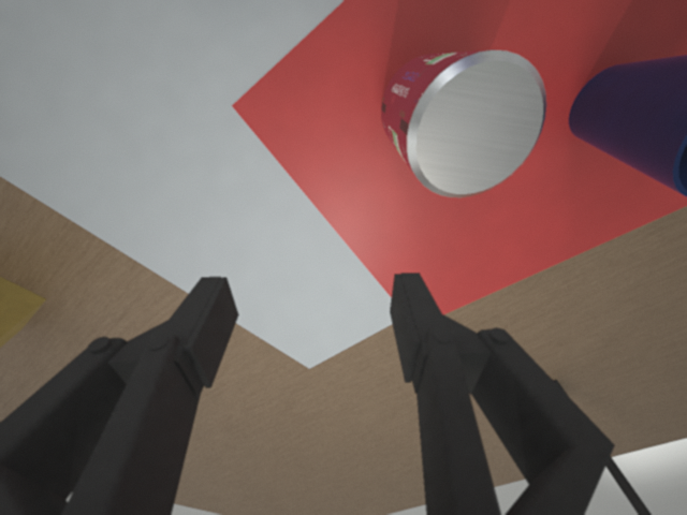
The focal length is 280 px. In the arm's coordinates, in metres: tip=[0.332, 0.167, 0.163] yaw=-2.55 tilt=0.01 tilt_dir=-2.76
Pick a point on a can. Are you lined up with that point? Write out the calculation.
Can: pixel (465, 118)
Spot straight below the gripper: (324, 154)
Error right in the picture ≈ 0.077 m
Error up in the picture ≈ 0.047 m
Picture right, in the arm's axes = (cos(yaw), sin(yaw)) = (cos(-2.55), sin(-2.55)) = (-0.830, -0.558)
Picture up, in the arm's axes = (-sin(yaw), cos(yaw)) = (0.558, -0.830)
Move = error right * picture right + error up * picture up = 0.077 * (-0.830, -0.558) + 0.047 * (0.558, -0.830) = (-0.038, -0.082) m
Target = tip + move = (0.332, 0.167) + (-0.038, -0.082) = (0.294, 0.085) m
Distance to move = sqrt((-0.038)^2 + (-0.082)^2) = 0.090 m
Lined up (within 0.02 m)? 0.090 >= 0.02, so no
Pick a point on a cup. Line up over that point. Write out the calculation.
Cup: pixel (639, 117)
Spot straight below the gripper: (324, 154)
Error right in the picture ≈ 0.208 m
Error up in the picture ≈ 0.040 m
Picture right, in the arm's axes = (cos(yaw), sin(yaw)) = (cos(-2.55), sin(-2.55)) = (-0.830, -0.558)
Picture up, in the arm's axes = (-sin(yaw), cos(yaw)) = (0.558, -0.830)
Move = error right * picture right + error up * picture up = 0.208 * (-0.830, -0.558) + 0.040 * (0.558, -0.830) = (-0.150, -0.149) m
Target = tip + move = (0.332, 0.167) + (-0.150, -0.149) = (0.182, 0.018) m
Distance to move = sqrt((-0.150)^2 + (-0.149)^2) = 0.211 m
Already lined up (within 0.02 m)? 0.211 >= 0.02, so no
